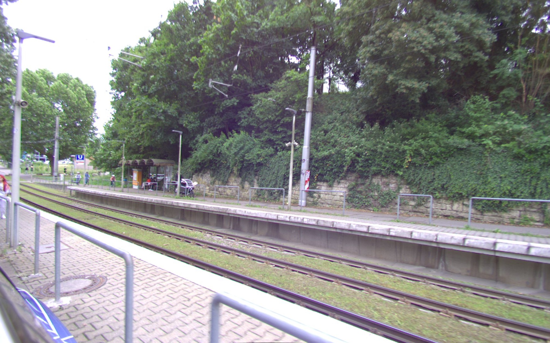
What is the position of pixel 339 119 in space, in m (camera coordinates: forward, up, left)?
(15.79, 2.75, -3.79)

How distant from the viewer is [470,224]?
9.08m

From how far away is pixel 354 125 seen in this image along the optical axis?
13.9 metres

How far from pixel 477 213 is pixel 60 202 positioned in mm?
30607

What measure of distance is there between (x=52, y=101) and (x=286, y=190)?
61.4 meters

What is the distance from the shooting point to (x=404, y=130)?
11557mm

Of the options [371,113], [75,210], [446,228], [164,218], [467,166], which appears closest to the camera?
[446,228]

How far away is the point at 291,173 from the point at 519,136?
30.0 ft

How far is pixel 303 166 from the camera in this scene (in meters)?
13.8

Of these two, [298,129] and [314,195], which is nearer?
[314,195]

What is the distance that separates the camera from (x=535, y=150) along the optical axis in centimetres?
887

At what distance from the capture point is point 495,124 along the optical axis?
401 inches

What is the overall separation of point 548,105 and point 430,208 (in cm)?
610

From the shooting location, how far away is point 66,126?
57.8 m

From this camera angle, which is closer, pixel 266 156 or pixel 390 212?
pixel 390 212

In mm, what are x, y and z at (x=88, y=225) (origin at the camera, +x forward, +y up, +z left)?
(13958, -2614, 8895)

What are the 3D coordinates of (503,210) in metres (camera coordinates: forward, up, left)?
(9.30, -1.25, -7.56)

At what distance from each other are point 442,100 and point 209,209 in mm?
11302

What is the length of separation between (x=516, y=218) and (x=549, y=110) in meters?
4.61

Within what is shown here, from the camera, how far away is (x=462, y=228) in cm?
829

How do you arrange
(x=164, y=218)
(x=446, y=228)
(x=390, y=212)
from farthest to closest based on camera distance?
(x=164, y=218) → (x=390, y=212) → (x=446, y=228)

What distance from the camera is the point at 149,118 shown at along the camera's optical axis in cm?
2079

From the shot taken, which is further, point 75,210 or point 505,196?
point 75,210
